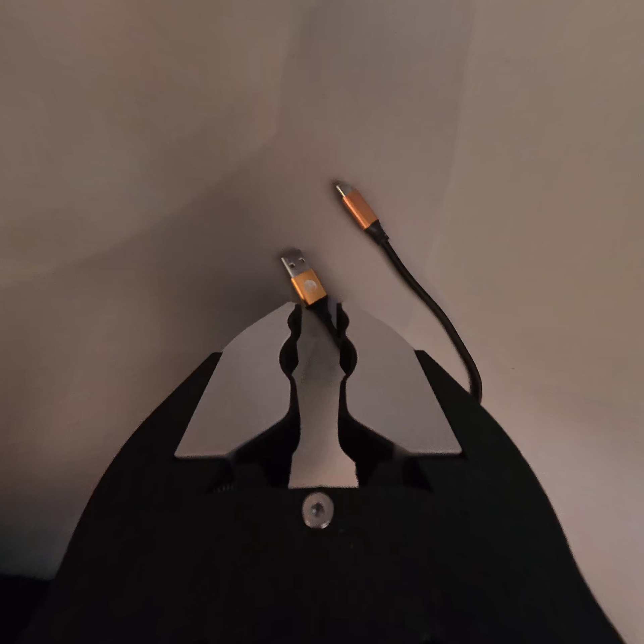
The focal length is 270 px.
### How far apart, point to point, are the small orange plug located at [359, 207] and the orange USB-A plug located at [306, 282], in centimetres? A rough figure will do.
Roughly 5 cm in a straight line.

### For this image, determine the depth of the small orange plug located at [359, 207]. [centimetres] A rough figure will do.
About 15 cm from the camera.

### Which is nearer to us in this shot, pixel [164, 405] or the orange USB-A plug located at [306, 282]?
It's pixel [164, 405].

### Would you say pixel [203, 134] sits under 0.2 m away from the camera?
Yes.

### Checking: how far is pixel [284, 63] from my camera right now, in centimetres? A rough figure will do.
About 15 cm.

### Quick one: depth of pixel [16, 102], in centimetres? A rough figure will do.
Looks like 14 cm.

